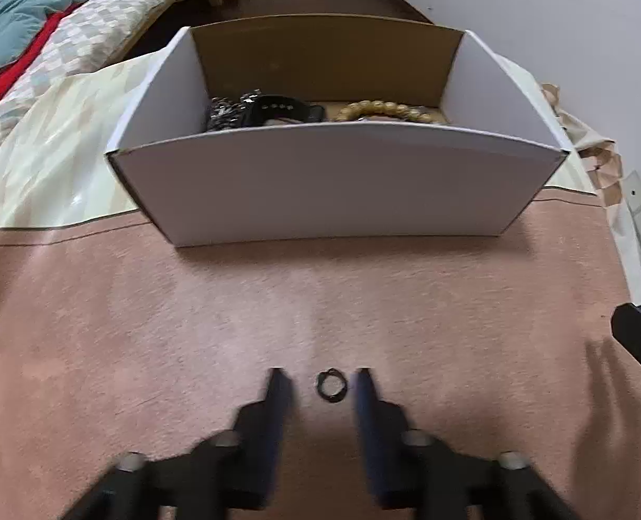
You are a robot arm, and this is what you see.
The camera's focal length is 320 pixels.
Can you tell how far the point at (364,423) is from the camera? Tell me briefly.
Seen from the camera, the point at (364,423) lies at a depth of 3.7 in.
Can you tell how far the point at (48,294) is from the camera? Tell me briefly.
Seen from the camera, the point at (48,294) lies at a depth of 5.5 in.
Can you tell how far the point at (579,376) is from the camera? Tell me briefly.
Seen from the camera, the point at (579,376) lies at a depth of 5.0 in.
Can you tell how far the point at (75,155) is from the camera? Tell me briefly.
Seen from the camera, the point at (75,155) lies at a depth of 6.9 in.
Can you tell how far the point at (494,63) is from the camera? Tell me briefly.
Seen from the camera, the point at (494,63) lies at a depth of 5.3 in.
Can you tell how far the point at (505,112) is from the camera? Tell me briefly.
Seen from the camera, the point at (505,112) lies at a depth of 5.4 in.
